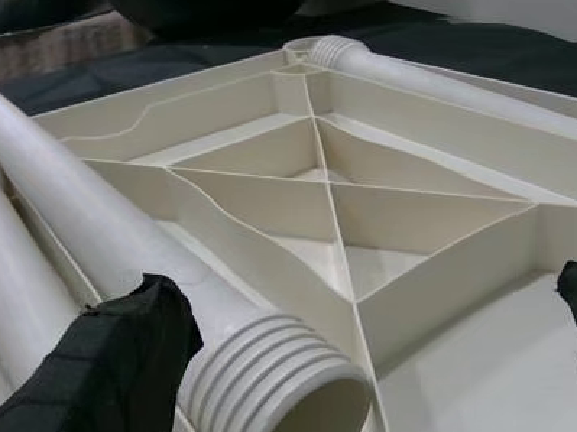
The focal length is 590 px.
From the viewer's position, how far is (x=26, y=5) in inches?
36.18

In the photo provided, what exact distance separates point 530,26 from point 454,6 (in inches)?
4.59

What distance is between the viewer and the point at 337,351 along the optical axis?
0.162m

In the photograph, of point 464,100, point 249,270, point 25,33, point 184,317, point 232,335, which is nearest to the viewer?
point 184,317

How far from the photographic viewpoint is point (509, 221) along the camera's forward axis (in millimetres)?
232

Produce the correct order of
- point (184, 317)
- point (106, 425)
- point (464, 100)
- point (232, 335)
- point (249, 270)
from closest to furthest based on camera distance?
point (106, 425), point (184, 317), point (232, 335), point (249, 270), point (464, 100)

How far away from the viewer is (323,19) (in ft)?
2.569

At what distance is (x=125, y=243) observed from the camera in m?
0.230

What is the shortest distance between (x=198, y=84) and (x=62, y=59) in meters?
0.558

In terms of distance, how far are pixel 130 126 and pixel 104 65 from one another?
0.276 metres

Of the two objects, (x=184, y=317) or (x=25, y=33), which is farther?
(x=25, y=33)

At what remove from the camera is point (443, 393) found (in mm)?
200

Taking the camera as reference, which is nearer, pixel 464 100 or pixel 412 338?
pixel 412 338

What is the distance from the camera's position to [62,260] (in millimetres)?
258

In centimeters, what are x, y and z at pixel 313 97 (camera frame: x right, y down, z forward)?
(2.0, -9.1, 45.7)

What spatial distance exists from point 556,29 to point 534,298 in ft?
1.524

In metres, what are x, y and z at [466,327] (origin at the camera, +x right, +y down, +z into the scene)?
(0.071, 0.044, 0.227)

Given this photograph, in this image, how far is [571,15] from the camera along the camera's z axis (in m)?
0.579

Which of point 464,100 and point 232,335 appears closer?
point 232,335

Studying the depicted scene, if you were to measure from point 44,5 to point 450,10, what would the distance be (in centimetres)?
60.8

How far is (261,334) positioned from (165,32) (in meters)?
0.722

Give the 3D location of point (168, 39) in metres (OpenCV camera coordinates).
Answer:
(-0.160, -0.237, 0.816)

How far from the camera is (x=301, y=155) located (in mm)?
361
